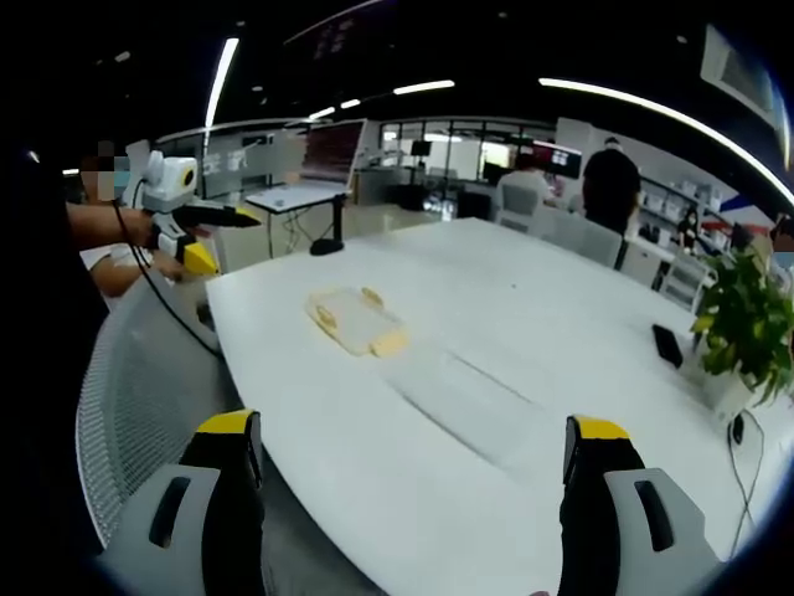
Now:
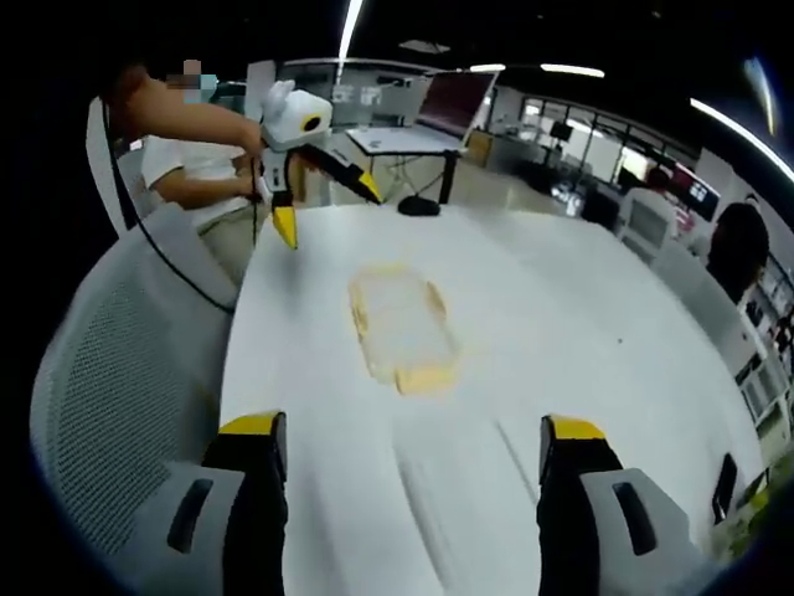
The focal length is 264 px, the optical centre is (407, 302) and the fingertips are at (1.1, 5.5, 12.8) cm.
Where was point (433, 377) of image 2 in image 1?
[395, 341]
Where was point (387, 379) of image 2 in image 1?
[364, 352]
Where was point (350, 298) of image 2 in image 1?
[310, 315]
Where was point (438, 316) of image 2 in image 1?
[377, 307]
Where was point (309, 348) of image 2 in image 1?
[296, 355]
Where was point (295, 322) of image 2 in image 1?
[278, 341]
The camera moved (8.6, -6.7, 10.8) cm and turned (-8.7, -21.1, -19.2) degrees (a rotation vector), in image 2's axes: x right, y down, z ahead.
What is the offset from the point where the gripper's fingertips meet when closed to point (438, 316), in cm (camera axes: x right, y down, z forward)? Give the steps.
Same point in image 1: (377, 307)
Lens distortion: small
Corrected for the turn = (377, 307) rotated by (8.7, 21.1, 19.2) degrees = (481, 273)
Shift in x = 481 − 438 = 43 px
Pixels from centre = 481 − 407 = 74 px
Depth = (focal length × move right − pixels from centre × move ahead) / shift = (264 × 8.6 − 74 × 10.8) / 43 = (2270.4 − 799.2) / 43 = 1471.2 / 43 = 34.2 cm
Right of the camera = (x − centre x) × depth / focal length = (438 − 407) × 34.2 / 264 = 4.0 cm
Down from the camera = (y − centre y) × depth / focal length = (316 − 302) × 34.2 / 264 = 1.8 cm
Offset = (right, down, depth) − fingertips = (4.0, 1.8, 34.2) − (1.1, 5.5, 12.8) = (2.9, -3.7, 21.4) cm
Would the fingertips close on that exact spot? no
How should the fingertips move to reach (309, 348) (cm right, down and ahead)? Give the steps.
Same point in image 1: (296, 355)
Lens distortion: small
Corrected for the turn = (296, 355) rotated by (8.7, 21.1, 19.2) degrees = (395, 292)
Shift in x = 395 − 309 = 86 px
Pixels from centre = 395 − 407 = -12 px
Depth = (focal length × move right − pixels from centre × move ahead) / shift = (264 × 8.6 − (-12) × 10.8) / 86 = (2270.4 − (-129.6)) / 86 = 2400 / 86 = 27.9 cm
Right of the camera ≈ -11.0 cm
Down from the camera ≈ 5.1 cm
Offset = (right, down, depth) − fingertips = (-11.0, 5.1, 27.9) − (1.1, 5.5, 12.8) = (-12.1, -0.4, 15.1) cm
Would the fingertips close on that exact spot? no
